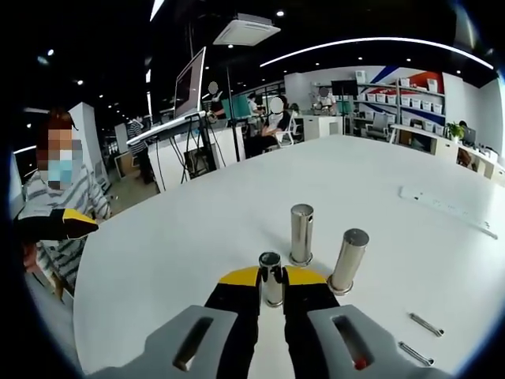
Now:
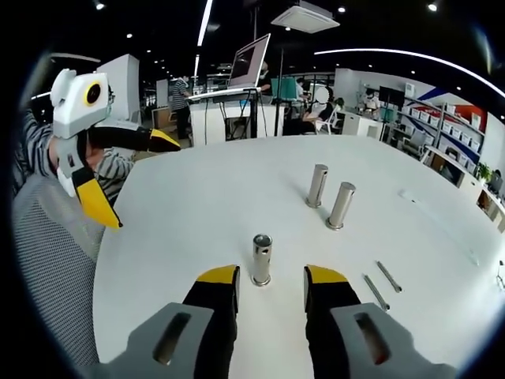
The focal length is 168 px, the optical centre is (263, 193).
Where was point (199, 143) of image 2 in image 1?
[161, 187]
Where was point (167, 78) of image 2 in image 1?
[124, 122]
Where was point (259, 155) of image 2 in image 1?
[216, 195]
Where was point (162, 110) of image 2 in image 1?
[124, 156]
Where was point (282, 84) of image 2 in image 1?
[234, 103]
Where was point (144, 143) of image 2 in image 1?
[61, 230]
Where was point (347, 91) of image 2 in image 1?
[300, 95]
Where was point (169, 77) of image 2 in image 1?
[125, 121]
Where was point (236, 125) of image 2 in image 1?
[197, 157]
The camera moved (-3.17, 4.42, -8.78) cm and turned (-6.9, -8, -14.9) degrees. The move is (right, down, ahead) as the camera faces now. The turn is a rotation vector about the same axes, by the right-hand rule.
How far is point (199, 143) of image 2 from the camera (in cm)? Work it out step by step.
Match in image 1: (161, 187)
Lens distortion: too large to triangulate
Estimated depth ≈ 185.7 cm
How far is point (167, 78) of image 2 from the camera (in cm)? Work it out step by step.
Match in image 1: (124, 122)
Lens distortion: too large to triangulate
Estimated depth ≈ 337.5 cm
